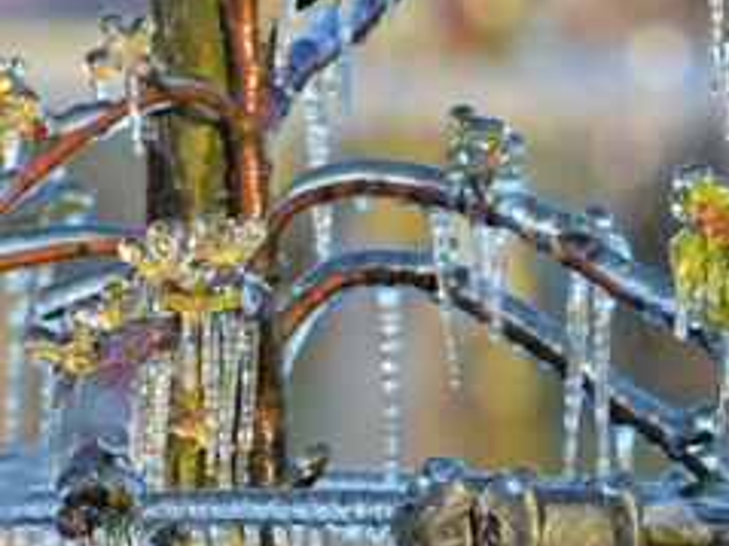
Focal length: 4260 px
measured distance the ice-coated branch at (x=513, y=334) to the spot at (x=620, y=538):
1.0 feet.
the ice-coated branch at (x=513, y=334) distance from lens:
5.5 feet.
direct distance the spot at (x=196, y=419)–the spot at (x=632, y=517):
1.2 feet.
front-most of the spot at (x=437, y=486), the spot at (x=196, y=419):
The spot at (x=437, y=486).
